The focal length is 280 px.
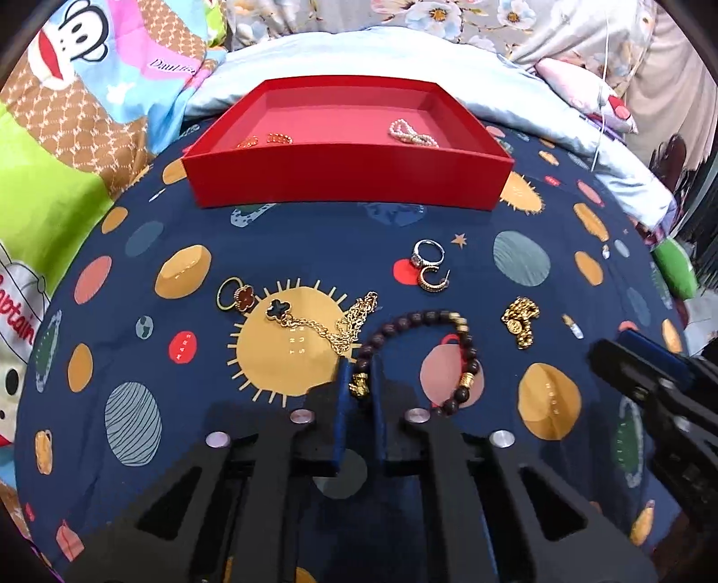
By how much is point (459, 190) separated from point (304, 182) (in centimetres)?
11.1

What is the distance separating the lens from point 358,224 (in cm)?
18.0

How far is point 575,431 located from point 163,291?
268 millimetres

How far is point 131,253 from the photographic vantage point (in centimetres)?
16.5

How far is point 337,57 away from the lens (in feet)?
1.44

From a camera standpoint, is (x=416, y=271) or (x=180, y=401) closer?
(x=180, y=401)

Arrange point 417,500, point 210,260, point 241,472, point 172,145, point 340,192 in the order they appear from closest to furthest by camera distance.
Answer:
point 241,472, point 417,500, point 210,260, point 340,192, point 172,145

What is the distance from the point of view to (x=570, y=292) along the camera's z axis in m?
0.16

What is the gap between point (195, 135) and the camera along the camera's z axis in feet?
0.95

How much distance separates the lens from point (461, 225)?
186 mm

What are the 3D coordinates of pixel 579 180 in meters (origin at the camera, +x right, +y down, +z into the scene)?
(0.311, -0.157, 0.275)

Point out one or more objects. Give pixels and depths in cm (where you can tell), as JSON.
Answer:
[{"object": "hoop earring", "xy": [433, 278]}, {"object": "silver ring", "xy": [429, 252]}, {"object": "gold bracelet", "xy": [269, 140]}, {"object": "crumpled gold chain", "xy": [521, 321]}, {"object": "black clover", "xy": [279, 309], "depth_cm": 14.5}, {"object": "dark beaded bracelet", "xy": [422, 345]}]

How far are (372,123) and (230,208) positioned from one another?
0.657 ft

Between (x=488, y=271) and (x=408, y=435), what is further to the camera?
(x=488, y=271)

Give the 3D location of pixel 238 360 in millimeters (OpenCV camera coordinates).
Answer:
(-62, 35, 128)

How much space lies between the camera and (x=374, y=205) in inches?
7.49

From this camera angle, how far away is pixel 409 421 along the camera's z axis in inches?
2.95

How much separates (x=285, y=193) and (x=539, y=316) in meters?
0.19
